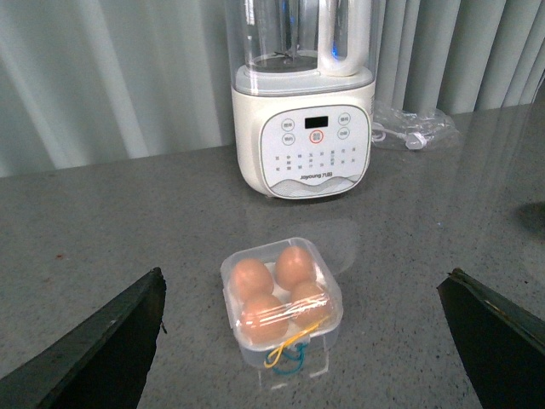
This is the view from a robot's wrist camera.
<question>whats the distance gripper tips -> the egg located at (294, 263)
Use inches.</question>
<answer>9.0</answer>
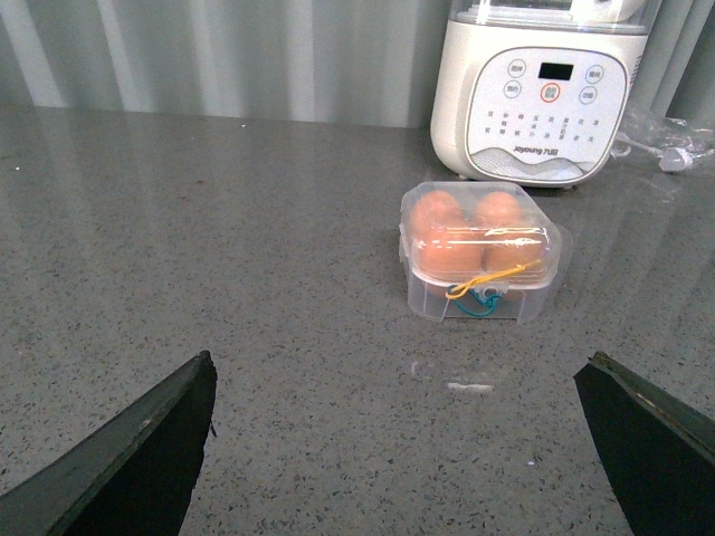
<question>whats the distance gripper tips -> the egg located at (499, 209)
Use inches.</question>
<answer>10.0</answer>
